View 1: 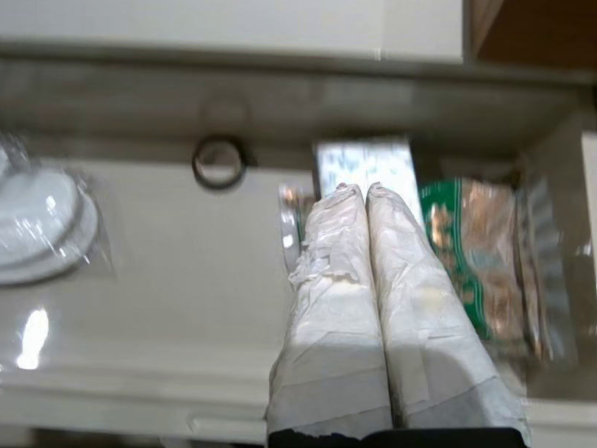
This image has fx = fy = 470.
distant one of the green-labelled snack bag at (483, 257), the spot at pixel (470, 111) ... The green-labelled snack bag at (483, 257)
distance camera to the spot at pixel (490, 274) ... 47 centimeters
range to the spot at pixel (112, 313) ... 51 centimeters
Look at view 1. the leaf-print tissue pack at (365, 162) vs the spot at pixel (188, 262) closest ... The leaf-print tissue pack at (365, 162)
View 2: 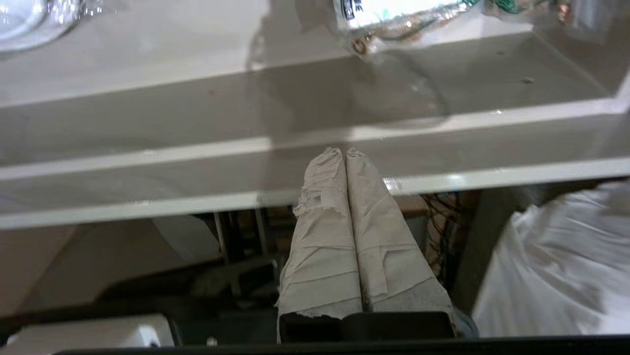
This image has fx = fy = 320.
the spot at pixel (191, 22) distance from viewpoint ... 37 centimeters
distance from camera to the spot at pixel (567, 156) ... 24 centimeters
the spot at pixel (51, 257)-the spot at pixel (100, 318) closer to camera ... The spot at pixel (100, 318)
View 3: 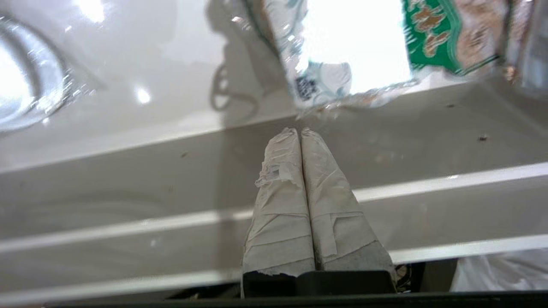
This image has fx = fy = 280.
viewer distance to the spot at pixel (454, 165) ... 25 centimeters
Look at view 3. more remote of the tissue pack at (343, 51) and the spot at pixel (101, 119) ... The spot at pixel (101, 119)
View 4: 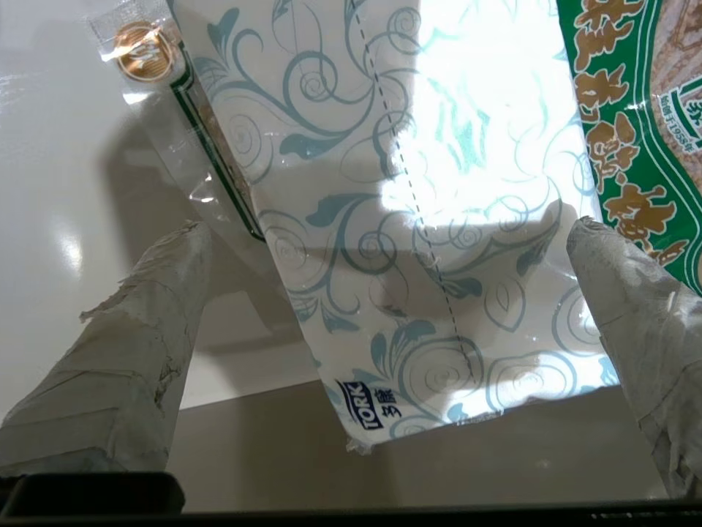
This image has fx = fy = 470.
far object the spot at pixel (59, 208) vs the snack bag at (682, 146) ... The spot at pixel (59, 208)
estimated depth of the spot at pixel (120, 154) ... 22 centimeters
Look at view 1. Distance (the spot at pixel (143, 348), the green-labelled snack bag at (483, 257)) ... 36 centimeters
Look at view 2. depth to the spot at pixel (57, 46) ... 39 centimeters
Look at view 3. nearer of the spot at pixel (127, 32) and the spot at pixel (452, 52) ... The spot at pixel (452, 52)
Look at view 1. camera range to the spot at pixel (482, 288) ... 45 centimeters
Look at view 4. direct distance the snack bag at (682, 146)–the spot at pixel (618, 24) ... 6 centimeters
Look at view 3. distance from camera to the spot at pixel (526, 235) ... 20 centimeters
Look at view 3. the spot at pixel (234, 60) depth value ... 33 centimeters
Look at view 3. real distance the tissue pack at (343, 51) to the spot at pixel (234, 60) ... 15 centimeters
